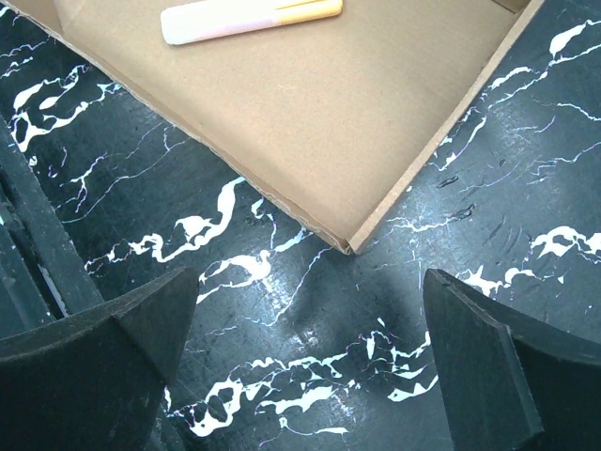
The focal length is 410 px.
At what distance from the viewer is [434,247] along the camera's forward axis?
0.244 m

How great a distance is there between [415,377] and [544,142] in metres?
0.162

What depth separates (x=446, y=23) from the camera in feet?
0.828

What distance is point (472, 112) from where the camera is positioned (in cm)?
24.6

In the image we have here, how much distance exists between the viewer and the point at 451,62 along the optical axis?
0.250 m

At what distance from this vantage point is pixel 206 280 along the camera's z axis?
0.875ft

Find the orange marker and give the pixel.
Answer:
[249,19]

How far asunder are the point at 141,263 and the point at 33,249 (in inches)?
3.35

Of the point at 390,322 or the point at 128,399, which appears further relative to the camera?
the point at 390,322

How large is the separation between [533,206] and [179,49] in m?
0.251

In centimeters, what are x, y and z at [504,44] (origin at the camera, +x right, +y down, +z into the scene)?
(9.7, -8.6, 18.6)

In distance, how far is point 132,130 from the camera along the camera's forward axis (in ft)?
0.934

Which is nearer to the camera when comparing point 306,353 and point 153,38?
point 306,353

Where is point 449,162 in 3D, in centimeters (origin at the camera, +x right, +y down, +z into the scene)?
(9.2, -3.9, 24.6)

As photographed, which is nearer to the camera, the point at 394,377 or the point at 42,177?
the point at 394,377

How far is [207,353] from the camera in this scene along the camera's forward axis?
0.862 ft

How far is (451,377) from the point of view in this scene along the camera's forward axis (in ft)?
0.377

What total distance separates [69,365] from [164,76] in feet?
0.802
